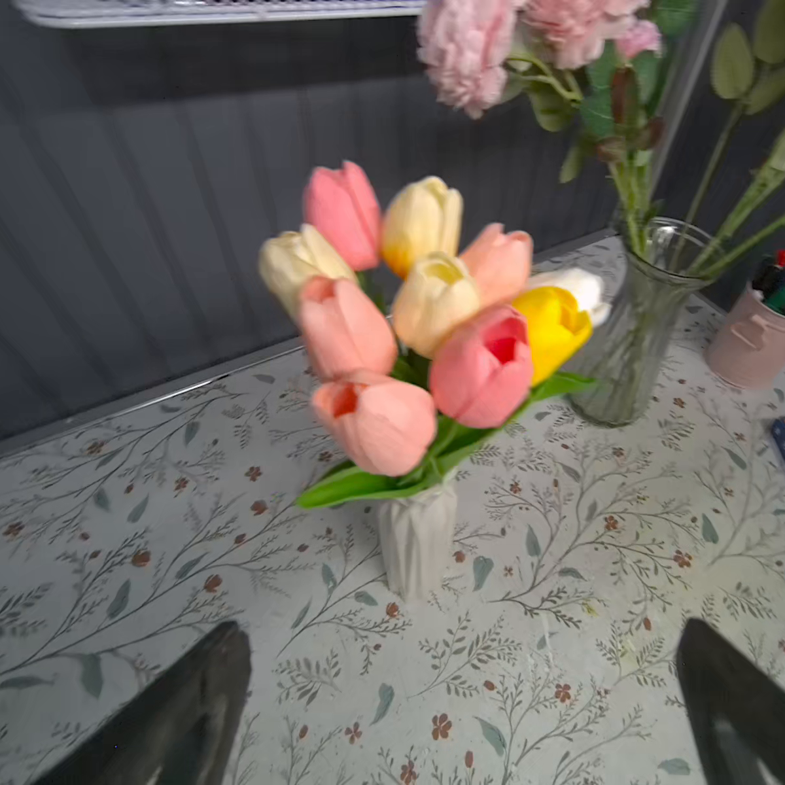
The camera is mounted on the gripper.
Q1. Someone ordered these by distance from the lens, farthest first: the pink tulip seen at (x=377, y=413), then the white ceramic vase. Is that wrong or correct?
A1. wrong

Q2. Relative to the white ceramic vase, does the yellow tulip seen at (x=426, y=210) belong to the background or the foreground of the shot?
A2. the foreground

